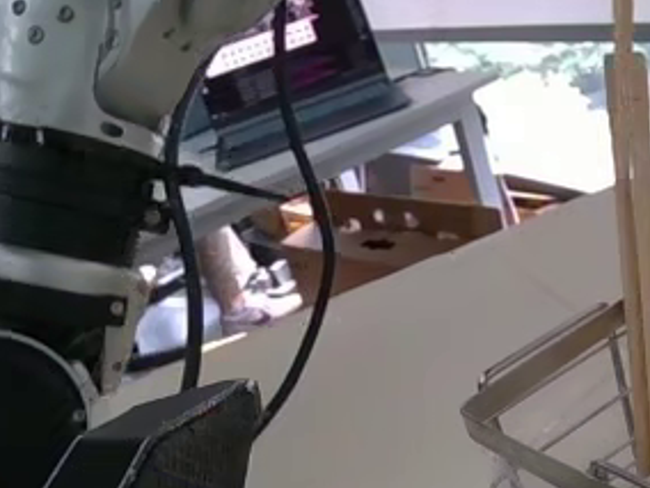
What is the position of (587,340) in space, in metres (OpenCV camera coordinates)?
(0.089, 0.032, 0.298)

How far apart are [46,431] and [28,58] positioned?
0.402 ft

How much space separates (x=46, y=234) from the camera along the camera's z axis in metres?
0.323

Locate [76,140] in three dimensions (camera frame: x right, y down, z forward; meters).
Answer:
(-0.082, -0.033, 0.320)

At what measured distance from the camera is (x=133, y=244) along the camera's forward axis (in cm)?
33.7

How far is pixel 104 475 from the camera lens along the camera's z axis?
0.237 ft

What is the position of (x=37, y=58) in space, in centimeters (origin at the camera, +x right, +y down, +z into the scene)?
(-9.2, -5.9, 31.8)

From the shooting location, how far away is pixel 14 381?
302mm

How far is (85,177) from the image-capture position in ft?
1.064

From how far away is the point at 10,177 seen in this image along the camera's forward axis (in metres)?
0.322

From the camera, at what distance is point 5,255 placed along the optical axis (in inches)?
12.62

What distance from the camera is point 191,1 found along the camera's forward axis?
31.6 centimetres

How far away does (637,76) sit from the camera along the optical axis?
0.291 meters
